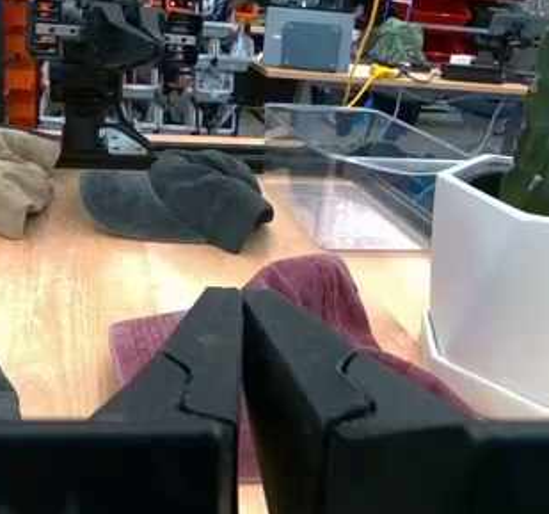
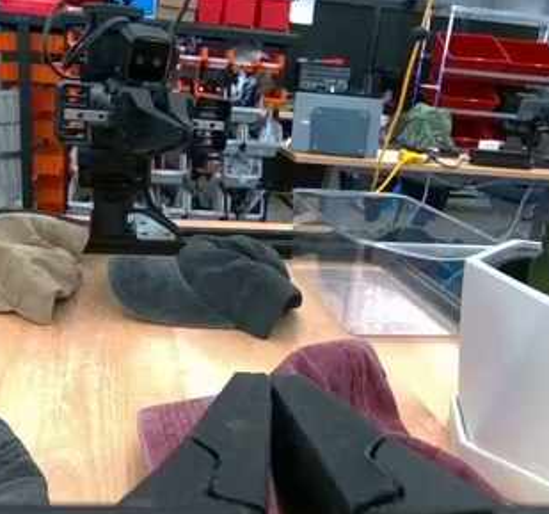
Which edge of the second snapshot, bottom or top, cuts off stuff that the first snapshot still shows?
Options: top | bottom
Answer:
bottom
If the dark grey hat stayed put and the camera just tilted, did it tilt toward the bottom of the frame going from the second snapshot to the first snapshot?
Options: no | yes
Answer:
yes
